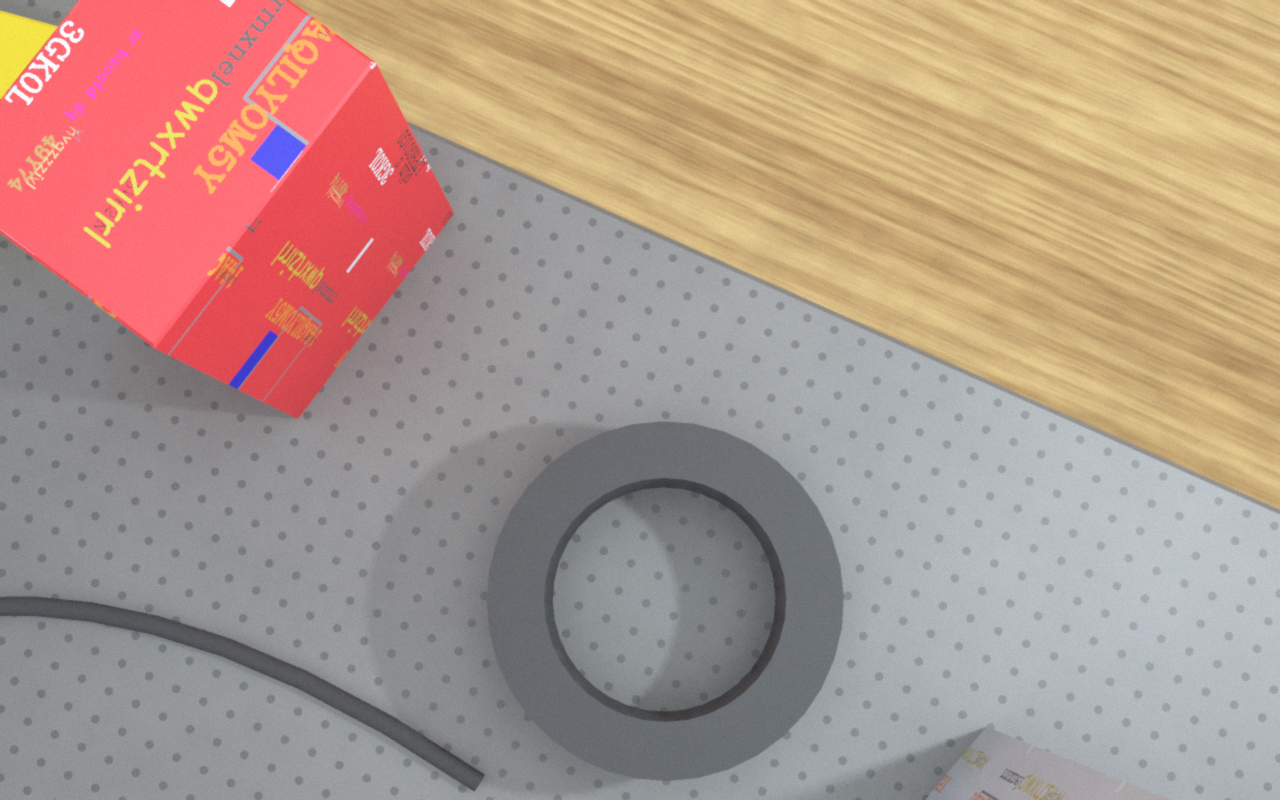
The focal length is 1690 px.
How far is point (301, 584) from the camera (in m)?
0.577
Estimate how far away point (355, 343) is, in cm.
58.7
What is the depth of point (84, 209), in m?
0.419
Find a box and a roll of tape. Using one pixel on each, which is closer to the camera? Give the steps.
Box: pixel (218, 184), depth: about 41.9 cm
Roll of tape: pixel (785, 649), depth: about 52.6 cm
Comparison: 41.9 < 52.6
Answer: box
